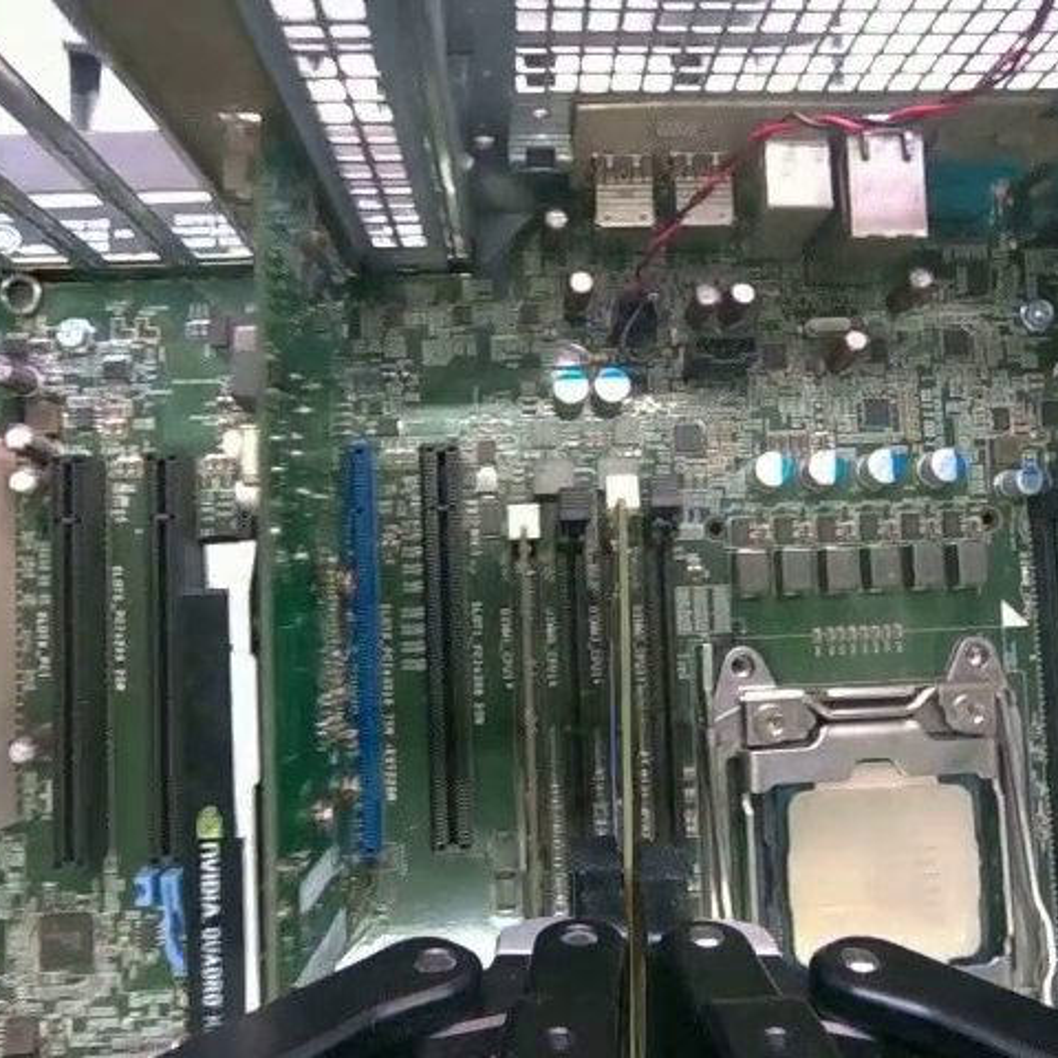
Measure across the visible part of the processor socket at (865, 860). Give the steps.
Real size ~ 4.4 cm
Edges: (787, 862), (979, 859)
Size in the image = sqrt((979 - 787)**2 + (862 - 859)**2) = 192 px
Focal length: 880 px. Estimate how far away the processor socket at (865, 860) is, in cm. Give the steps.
Depth = focal length * real size / size in the image = 880 * 4.4 / 192 = 20.2 cm
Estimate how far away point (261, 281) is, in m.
0.132
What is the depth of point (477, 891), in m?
0.197
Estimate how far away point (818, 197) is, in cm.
18.3
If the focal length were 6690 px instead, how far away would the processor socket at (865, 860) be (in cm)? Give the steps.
Depth = focal length * real size / size in the image = 6690 * 4.4 / 192 = 153.3 cm
